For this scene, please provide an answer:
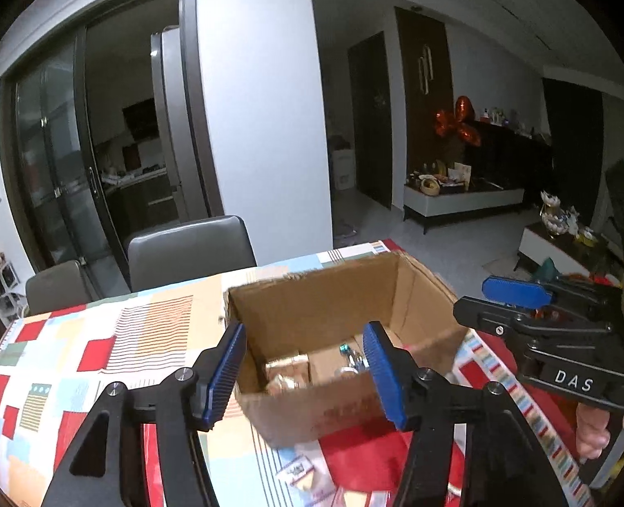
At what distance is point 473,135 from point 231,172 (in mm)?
2257

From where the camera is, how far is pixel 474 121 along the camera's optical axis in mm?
2061

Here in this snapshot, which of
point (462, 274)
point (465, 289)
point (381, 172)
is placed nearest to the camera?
point (465, 289)

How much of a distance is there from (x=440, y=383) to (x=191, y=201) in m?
1.562

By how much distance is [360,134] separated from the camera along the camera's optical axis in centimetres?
305.8

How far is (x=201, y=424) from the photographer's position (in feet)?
0.192

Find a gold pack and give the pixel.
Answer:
(287, 372)

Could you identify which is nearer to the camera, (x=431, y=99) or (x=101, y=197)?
(x=101, y=197)

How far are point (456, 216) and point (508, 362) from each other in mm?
2625

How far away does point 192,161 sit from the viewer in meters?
1.193

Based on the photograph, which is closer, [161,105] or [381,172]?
[161,105]

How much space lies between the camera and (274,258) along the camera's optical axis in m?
1.505

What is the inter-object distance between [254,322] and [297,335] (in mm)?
69

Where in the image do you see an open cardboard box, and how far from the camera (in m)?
(332,303), 0.328 m

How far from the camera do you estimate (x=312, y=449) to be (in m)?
0.236

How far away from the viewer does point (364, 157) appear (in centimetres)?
311.0

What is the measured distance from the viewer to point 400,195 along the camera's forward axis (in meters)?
2.552

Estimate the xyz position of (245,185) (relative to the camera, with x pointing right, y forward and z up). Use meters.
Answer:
(-0.346, 1.251, 0.361)

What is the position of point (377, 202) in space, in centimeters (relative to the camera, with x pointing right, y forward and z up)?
(82.8, 307.2, 64.7)
